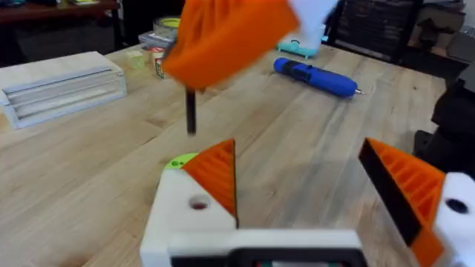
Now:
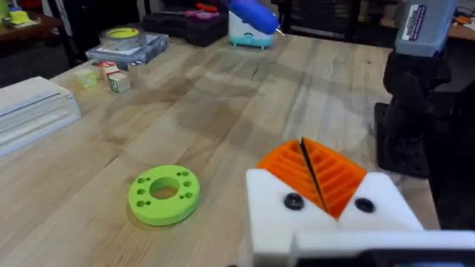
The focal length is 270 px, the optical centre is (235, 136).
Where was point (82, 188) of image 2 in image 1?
[119, 160]
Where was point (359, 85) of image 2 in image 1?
[402, 109]
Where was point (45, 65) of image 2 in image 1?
[94, 43]
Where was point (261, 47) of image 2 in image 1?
[305, 56]
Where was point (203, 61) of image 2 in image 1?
hidden
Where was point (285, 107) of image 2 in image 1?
[322, 119]
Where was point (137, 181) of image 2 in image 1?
[171, 163]
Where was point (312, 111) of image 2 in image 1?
[348, 127]
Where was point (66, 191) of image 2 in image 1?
[105, 161]
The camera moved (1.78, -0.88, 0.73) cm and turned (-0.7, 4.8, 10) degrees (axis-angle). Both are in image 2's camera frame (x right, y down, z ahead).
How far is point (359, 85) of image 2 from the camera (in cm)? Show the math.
In image 1: (402, 109)
Lens distortion: small
With the camera's turn undone = (402, 109) rotated by (0.7, -4.8, -10) degrees = (366, 82)
Shift in x = 366 - 359 = 7 px, too small to triangulate
Depth by eye ≈ 63.2 cm
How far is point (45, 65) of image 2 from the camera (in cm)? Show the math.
In image 1: (94, 43)
Lens distortion: small
With the camera's turn undone = (94, 43) rotated by (0.7, -4.8, -10) degrees = (48, 64)
Shift in x = 48 - 45 = 3 px, too small to triangulate
Depth by eye ≈ 265.3 cm
